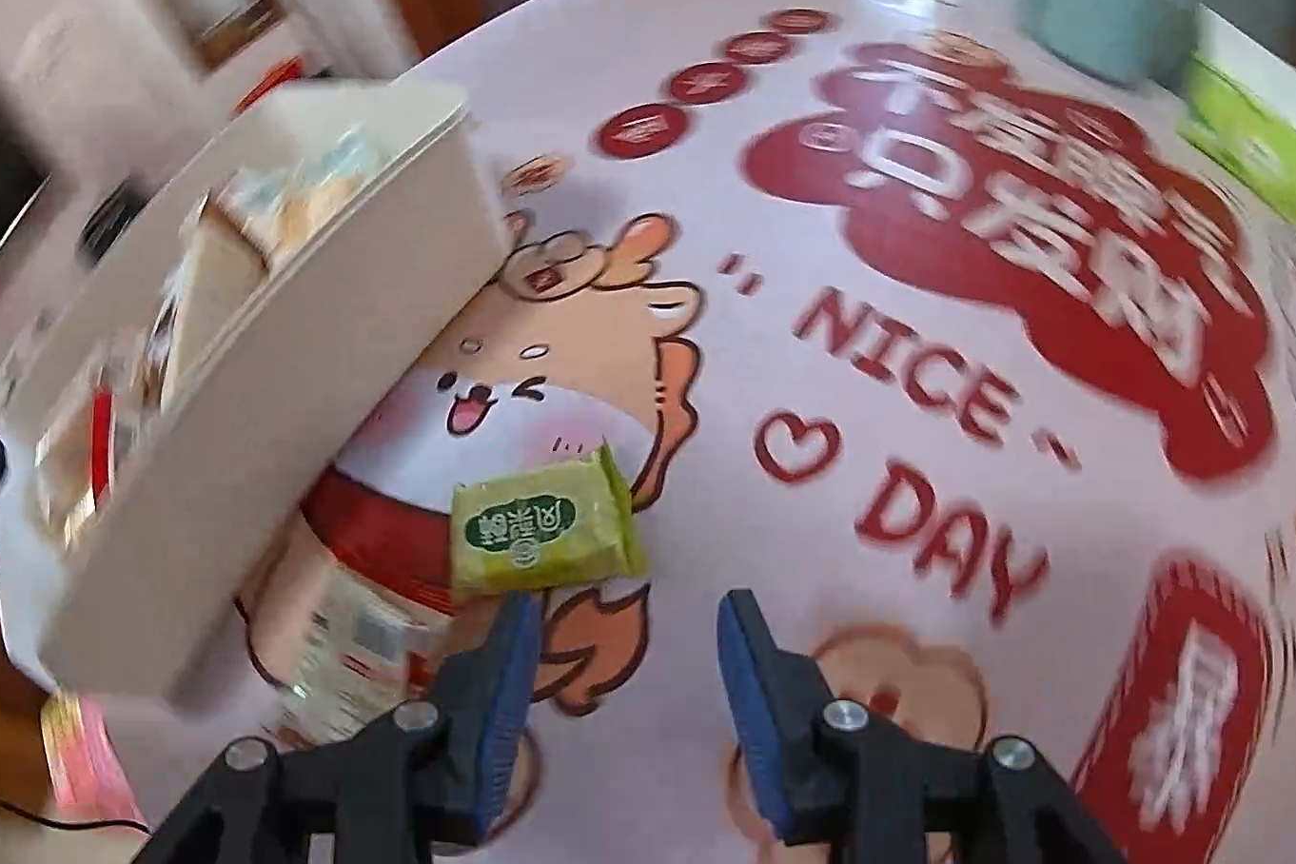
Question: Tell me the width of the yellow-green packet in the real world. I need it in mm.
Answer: 39 mm

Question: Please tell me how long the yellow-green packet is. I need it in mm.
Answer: 61 mm

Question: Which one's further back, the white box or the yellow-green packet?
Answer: The white box

